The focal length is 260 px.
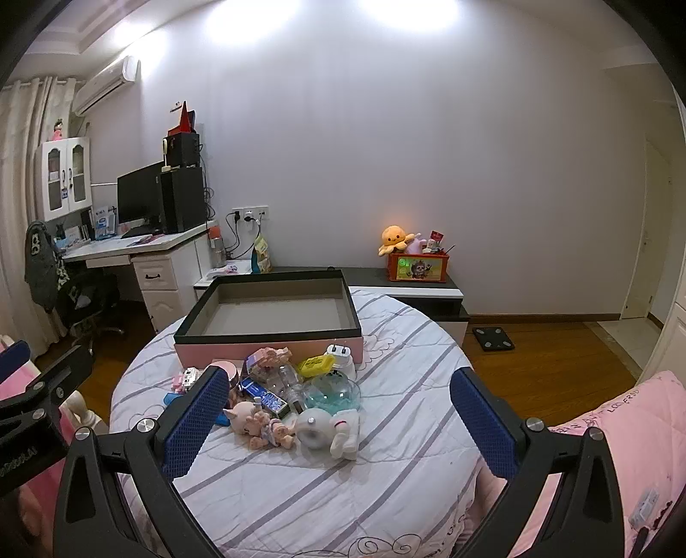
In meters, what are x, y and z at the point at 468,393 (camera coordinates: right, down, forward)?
(0.050, 0.037, 0.087)

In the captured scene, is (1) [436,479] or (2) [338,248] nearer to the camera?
(1) [436,479]

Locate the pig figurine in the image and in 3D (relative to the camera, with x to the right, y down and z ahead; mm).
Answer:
(257, 425), at (-85, 139, 248)

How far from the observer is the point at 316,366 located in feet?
1.00

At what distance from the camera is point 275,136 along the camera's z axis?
1322 mm

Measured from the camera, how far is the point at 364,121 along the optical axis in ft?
4.13

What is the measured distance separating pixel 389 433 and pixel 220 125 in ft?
5.82

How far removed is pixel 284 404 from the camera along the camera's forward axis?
0.29 m

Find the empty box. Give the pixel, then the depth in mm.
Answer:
[275,318], 486 mm

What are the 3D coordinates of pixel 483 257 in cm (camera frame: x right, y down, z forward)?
(95.1, -24.3, 153.0)

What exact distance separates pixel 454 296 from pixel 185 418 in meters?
1.34

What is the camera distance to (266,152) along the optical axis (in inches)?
53.68

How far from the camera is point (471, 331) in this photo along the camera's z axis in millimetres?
1654

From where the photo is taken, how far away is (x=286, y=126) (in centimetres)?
129.4

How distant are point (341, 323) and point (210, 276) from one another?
120.9 centimetres

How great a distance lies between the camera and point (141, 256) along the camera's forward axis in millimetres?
1104

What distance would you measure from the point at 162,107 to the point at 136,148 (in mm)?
372

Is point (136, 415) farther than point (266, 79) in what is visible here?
No

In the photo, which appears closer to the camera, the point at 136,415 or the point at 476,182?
the point at 136,415
